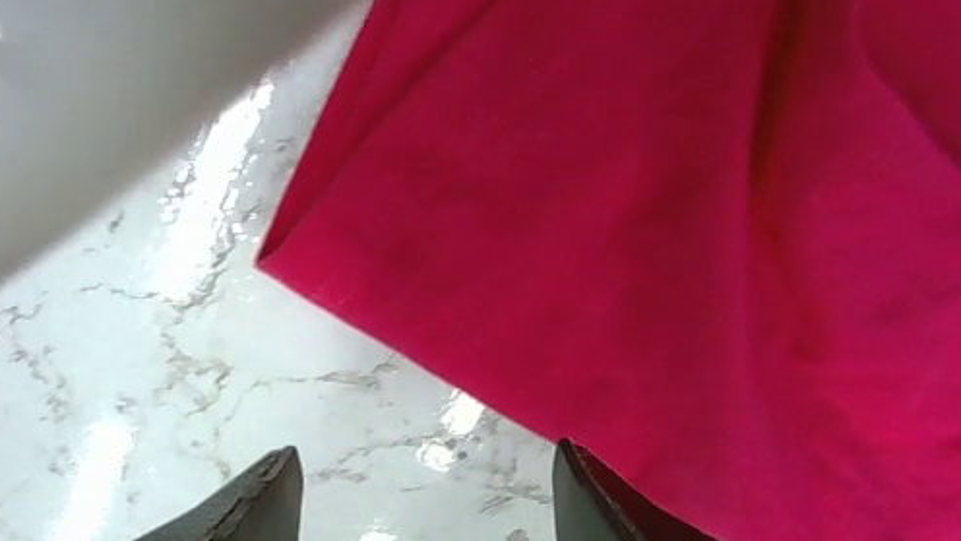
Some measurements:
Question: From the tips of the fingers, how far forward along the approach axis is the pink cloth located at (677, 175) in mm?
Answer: Approximately 69 mm.

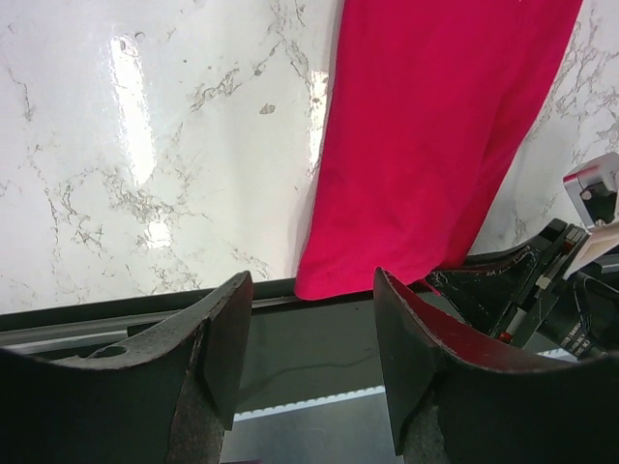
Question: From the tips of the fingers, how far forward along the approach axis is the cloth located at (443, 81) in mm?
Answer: Approximately 178 mm.

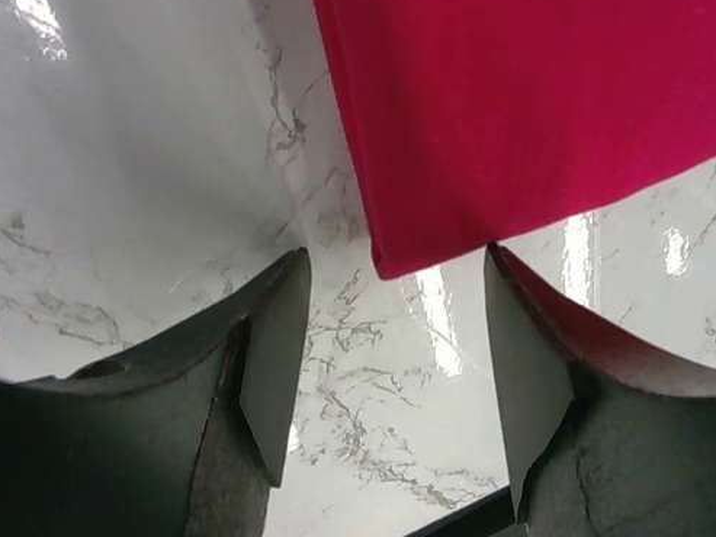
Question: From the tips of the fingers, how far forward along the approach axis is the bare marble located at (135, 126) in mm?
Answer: Approximately 6 mm.

